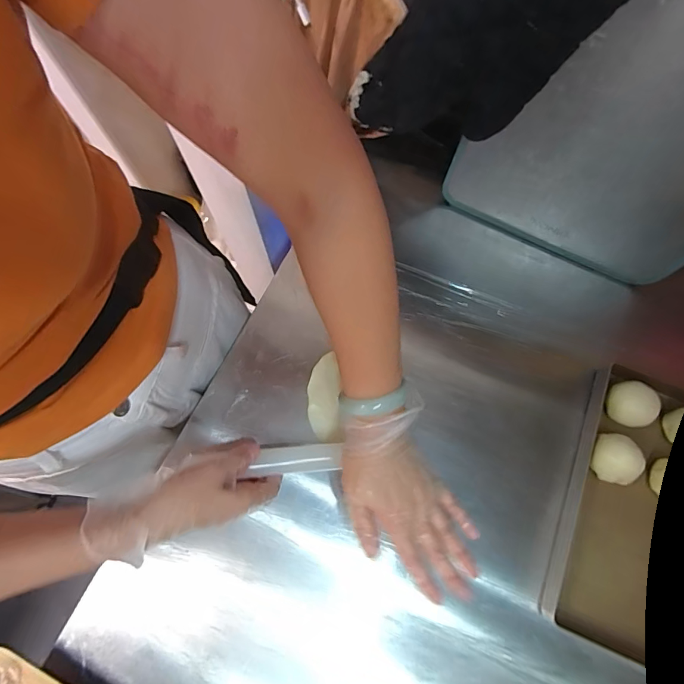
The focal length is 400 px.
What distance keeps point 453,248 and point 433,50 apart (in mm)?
335

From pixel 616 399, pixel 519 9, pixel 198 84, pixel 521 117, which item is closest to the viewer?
pixel 198 84

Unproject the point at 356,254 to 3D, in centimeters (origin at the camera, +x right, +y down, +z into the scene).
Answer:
(0.9, -5.3, 24.4)

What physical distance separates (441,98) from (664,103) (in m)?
0.194

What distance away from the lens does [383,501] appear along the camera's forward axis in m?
0.352

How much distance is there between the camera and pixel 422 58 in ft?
1.012

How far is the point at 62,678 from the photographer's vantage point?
36.3 centimetres

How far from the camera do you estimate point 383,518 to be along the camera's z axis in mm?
351

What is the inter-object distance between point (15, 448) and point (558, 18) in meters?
0.506

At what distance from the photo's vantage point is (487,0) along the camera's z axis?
27.3cm

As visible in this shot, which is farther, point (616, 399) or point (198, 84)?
point (616, 399)

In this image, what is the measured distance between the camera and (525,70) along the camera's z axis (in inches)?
12.28

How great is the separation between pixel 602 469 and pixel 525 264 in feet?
0.962

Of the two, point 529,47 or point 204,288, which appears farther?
point 204,288

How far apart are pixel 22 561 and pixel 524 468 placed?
2.683ft

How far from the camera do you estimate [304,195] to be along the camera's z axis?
225mm

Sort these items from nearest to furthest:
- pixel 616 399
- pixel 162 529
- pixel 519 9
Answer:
pixel 519 9 < pixel 162 529 < pixel 616 399

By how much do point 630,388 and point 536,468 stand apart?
0.421 meters

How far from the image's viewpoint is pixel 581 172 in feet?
1.387

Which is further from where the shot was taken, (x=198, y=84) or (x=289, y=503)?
(x=289, y=503)

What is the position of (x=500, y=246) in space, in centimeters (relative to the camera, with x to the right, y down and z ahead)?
(22.5, -13.5, 57.3)

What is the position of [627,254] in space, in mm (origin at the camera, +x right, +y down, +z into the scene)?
(336, -103, 475)

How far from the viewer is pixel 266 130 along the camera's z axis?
185mm
